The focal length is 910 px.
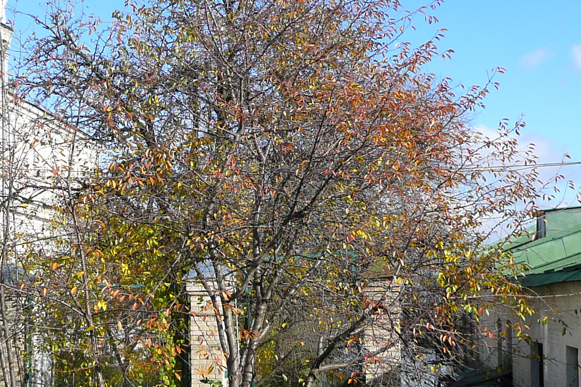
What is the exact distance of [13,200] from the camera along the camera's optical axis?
10048 millimetres

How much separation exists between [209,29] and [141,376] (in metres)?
4.43

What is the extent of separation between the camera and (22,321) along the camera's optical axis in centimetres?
993

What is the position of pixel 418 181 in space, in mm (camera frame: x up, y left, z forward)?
(121, -1378, 10046)

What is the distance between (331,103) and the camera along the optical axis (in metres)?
9.61

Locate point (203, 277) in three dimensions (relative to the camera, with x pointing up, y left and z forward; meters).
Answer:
(-0.98, 1.02, 10.46)

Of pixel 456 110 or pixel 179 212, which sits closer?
pixel 179 212

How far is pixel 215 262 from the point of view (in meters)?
9.80

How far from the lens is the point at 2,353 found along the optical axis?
372 inches

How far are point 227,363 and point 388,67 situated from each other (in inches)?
170

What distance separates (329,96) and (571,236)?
29.9 feet

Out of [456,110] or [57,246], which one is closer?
[57,246]

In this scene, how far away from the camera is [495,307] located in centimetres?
1527

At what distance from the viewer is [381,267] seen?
1018cm

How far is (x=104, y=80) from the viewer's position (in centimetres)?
1087

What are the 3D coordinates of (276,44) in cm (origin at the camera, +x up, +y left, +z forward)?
(176, 18, 1084)

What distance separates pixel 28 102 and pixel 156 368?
12.2 ft

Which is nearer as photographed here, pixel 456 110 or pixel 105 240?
pixel 105 240

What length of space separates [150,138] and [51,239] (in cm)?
164

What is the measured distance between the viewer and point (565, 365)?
13785 millimetres

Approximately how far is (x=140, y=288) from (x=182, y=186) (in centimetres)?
117
